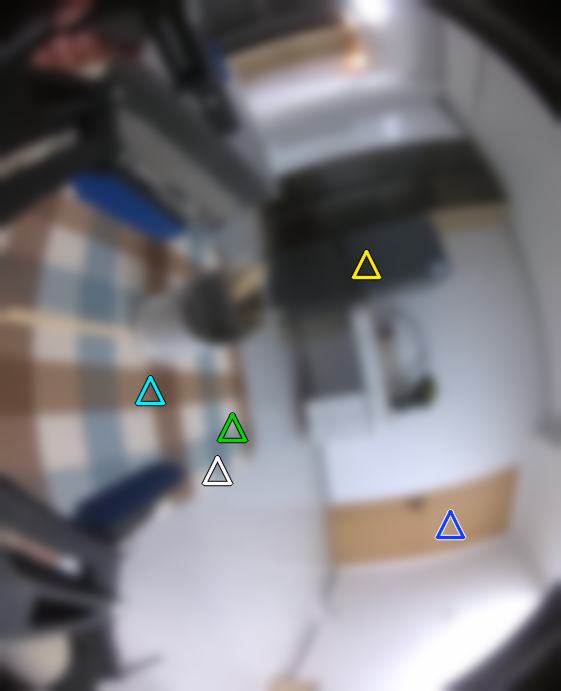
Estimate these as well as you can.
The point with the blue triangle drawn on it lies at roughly 1.80 m from the camera.
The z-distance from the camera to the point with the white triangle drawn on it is 0.49 m.
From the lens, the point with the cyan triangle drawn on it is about 0.38 m away.
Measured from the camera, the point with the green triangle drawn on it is 0.57 m away.
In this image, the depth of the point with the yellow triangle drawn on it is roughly 1.71 m.
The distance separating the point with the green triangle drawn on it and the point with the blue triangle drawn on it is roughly 2.86 m.
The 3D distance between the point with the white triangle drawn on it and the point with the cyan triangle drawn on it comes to 0.22 m.
